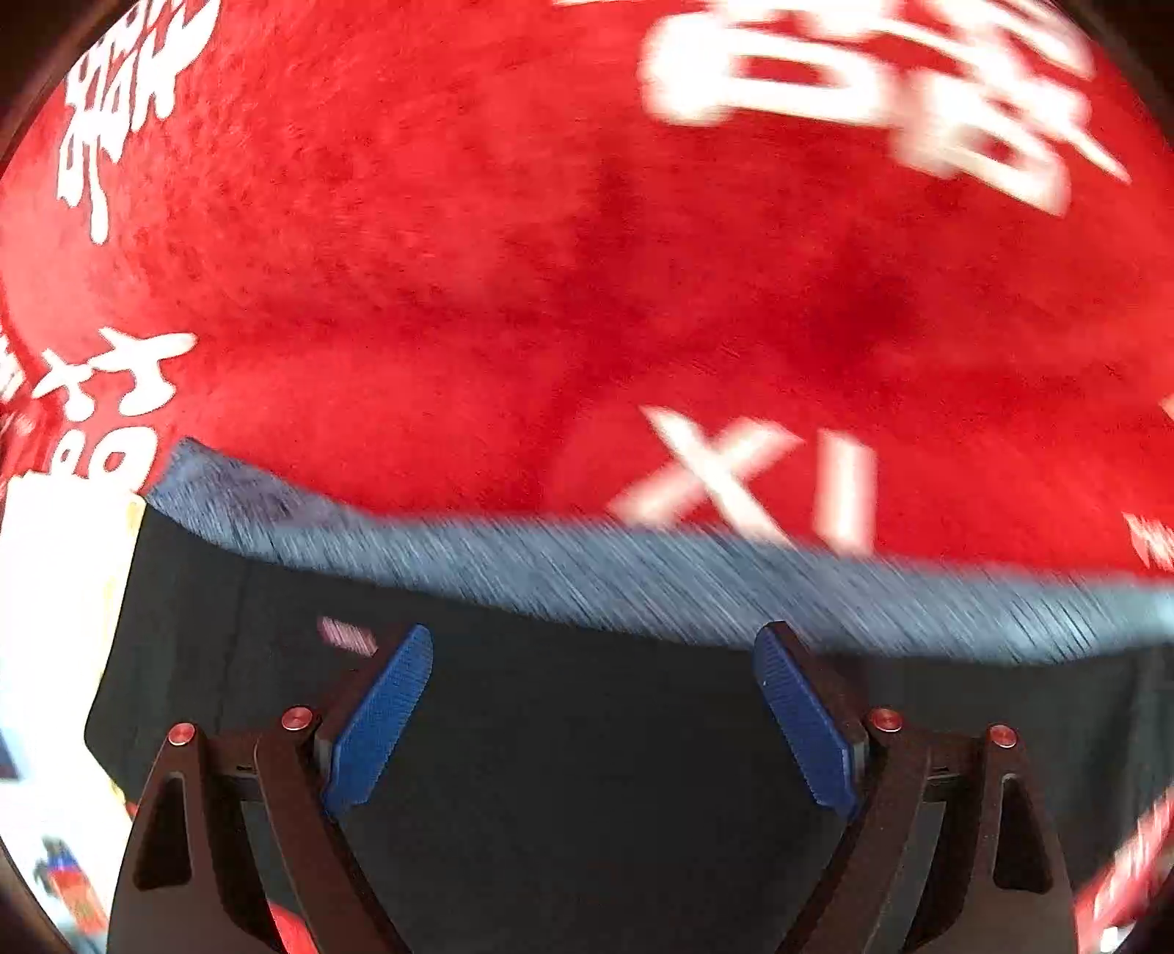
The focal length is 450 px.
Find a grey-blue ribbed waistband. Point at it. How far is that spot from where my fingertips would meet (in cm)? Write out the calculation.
Where the fingertips would meet: pixel (590, 618), depth ≈ 13.1 cm
Grey-blue ribbed waistband: pixel (660, 579), depth ≈ 14.1 cm
Forward = object depth - fingertip depth = 14.1 - 13.1 = 1.0 cm
Right of the fingertips ≈ 2.2 cm
Down from the fingertips ≈ -1.0 cm
Total distance = √(forward² + right² + down²) = √(1.0² + 2.2² + (-1.0)²) = 2.6 cm
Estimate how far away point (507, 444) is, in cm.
19.6
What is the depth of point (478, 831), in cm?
11.8
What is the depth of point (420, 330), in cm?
17.0
